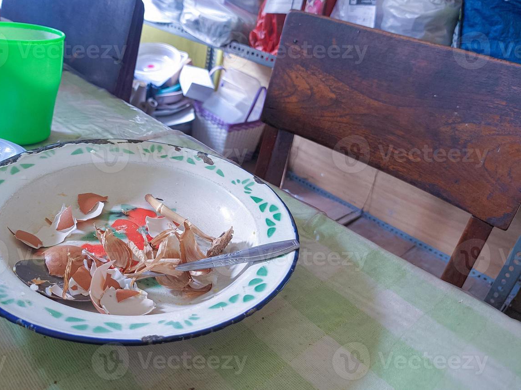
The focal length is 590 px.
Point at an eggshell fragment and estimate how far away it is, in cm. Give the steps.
Position in the image: (118, 292)
Edge pixels: (92, 278), (149, 311)
Span in pixels = √((149 - 92)² + (311 - 278)²) = 66 px
Real span ≈ 4.1 cm
Depth = focal length · real span / span in pixels = 590 · 4.1 / 66 = 36.7 cm
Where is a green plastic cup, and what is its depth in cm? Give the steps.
Position in the image: (15, 76)
Edge pixels: (2, 21), (29, 143)
Span in pixels = √((29 - 2)² + (143 - 21)²) = 125 px
Real span ≈ 10.5 cm
Depth = focal length · real span / span in pixels = 590 · 10.5 / 125 = 49.6 cm
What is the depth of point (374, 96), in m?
0.550
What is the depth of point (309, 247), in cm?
43.5
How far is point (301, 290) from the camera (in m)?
0.398
